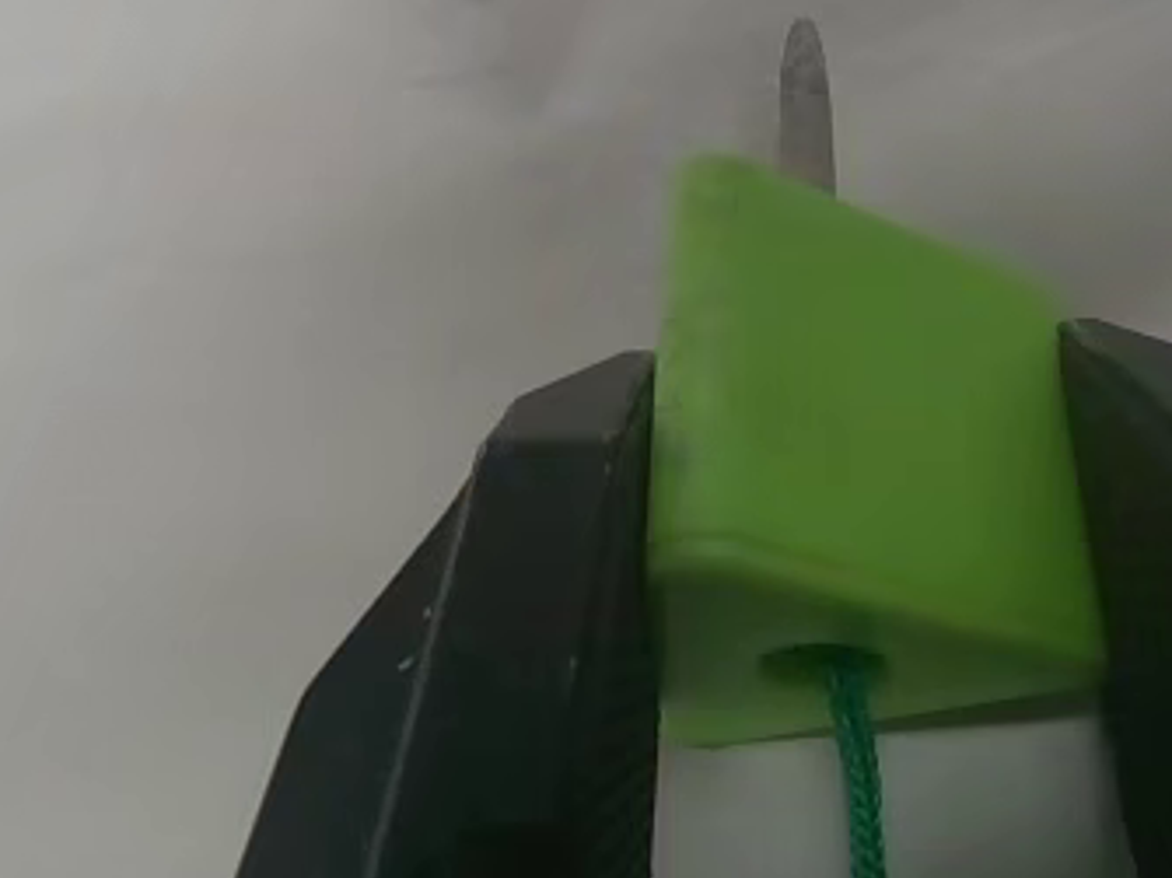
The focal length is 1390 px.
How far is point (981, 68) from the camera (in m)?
0.123
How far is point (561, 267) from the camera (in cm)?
11.8
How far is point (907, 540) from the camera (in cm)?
8.1
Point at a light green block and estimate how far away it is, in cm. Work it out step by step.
Pixel: (858, 404)
Edge pixels: (818, 193), (889, 720)
Span in pixels = √((889 - 818)² + (720 - 193)²) = 532 px
Actual span ≈ 3.5 cm
Depth = focal length × actual span / span in pixels = 1390 × 3.5 / 532 = 9.1 cm
